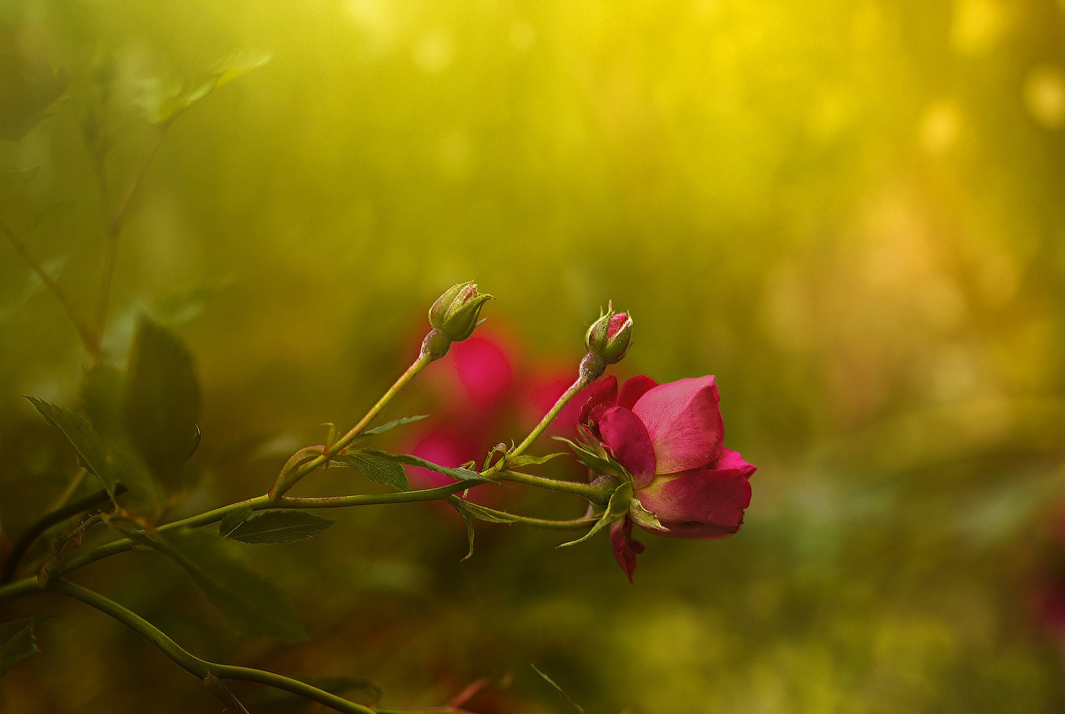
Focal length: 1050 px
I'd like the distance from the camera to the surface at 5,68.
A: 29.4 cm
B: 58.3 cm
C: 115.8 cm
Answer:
A
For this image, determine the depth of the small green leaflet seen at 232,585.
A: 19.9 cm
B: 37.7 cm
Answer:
A
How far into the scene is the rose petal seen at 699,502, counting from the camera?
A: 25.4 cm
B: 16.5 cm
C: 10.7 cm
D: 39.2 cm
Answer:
A
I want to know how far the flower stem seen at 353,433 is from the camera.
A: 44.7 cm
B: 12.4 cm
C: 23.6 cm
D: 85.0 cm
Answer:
C
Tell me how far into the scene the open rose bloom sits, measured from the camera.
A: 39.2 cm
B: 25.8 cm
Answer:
B
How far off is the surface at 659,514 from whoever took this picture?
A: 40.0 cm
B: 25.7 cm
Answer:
B
